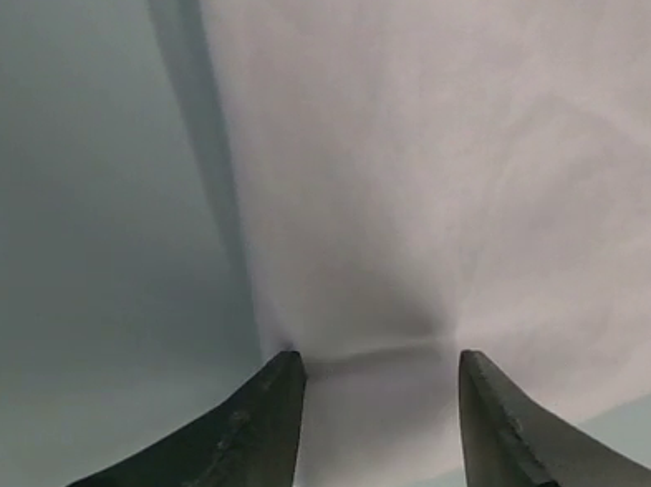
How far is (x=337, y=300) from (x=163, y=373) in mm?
42

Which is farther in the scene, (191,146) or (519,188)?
(519,188)

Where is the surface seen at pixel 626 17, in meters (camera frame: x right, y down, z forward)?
(0.083, -0.063, 0.175)

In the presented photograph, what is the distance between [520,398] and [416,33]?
0.08m

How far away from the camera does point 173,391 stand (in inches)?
5.41

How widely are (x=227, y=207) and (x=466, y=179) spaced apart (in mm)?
60

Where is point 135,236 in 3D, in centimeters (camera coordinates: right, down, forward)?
(-3.6, -0.1, 12.8)

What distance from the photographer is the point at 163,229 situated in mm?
130

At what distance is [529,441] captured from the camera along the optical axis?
0.09 m

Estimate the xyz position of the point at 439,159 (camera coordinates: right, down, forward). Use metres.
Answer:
(0.028, -0.020, 0.155)

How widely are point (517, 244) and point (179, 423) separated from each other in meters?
0.10

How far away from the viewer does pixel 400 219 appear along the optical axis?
0.15 m

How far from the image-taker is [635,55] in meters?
0.18

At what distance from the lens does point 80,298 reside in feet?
0.41

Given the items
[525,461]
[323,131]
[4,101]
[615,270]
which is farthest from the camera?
[615,270]

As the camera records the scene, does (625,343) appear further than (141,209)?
Yes

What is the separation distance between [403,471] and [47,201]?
10.7 cm

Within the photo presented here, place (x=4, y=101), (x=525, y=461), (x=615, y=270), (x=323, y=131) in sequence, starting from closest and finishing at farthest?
(x=525, y=461)
(x=4, y=101)
(x=323, y=131)
(x=615, y=270)

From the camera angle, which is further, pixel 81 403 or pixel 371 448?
pixel 371 448

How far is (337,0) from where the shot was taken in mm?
138

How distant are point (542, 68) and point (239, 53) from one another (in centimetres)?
7.9

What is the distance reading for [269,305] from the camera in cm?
14.5

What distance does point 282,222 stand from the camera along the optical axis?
0.14 meters
